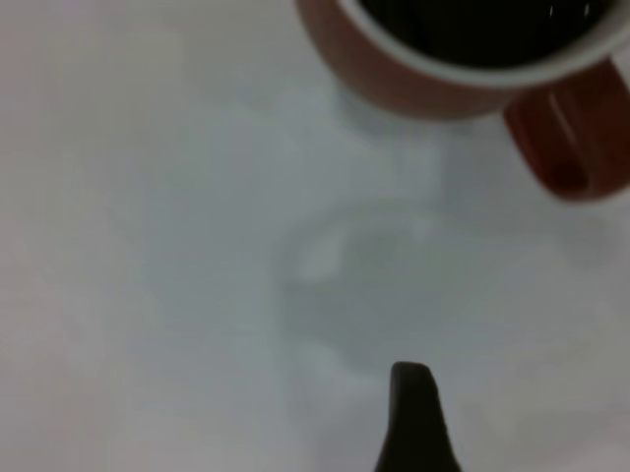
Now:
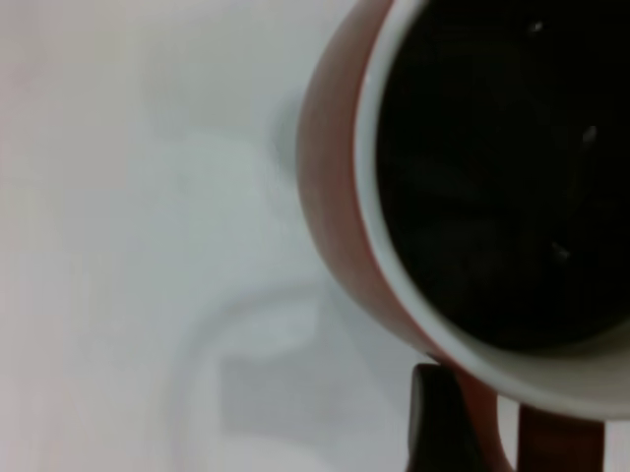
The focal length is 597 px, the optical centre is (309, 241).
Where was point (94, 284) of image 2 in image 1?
out of view
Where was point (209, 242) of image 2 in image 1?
out of view
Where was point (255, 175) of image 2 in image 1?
out of view
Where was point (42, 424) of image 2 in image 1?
[47, 92]
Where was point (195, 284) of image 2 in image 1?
out of view
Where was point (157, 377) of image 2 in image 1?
[125, 24]
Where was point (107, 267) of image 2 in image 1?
out of view
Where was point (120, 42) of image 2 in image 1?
out of view
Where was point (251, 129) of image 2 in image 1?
out of view
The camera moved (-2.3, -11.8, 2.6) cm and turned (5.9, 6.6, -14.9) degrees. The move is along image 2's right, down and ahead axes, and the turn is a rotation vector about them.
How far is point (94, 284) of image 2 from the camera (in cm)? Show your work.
In image 1: out of view, so can't triangulate
Estimated depth ~ 18.9 cm
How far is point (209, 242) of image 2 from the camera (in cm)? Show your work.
In image 1: out of view, so can't triangulate
Estimated depth ~ 18.9 cm
